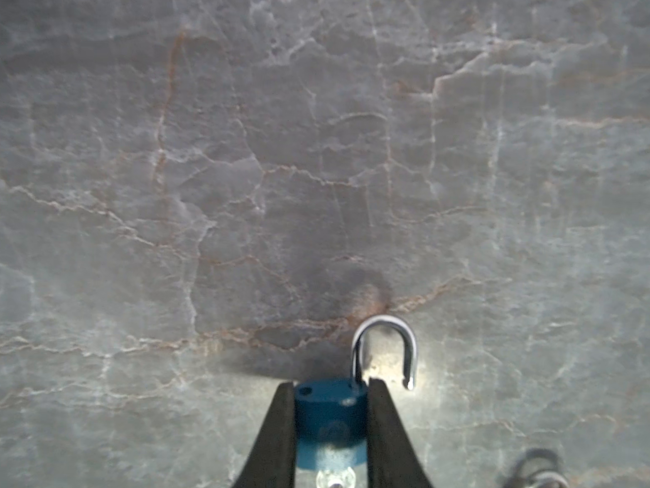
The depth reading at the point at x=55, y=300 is 9.7 cm.
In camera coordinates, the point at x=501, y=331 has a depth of 10.5 cm.
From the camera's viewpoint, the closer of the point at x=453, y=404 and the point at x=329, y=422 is the point at x=329, y=422.
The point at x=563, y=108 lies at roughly 8.9 cm from the camera.
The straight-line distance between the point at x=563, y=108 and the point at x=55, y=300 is 18.0 cm.
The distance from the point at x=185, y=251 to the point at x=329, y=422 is 6.7 cm.
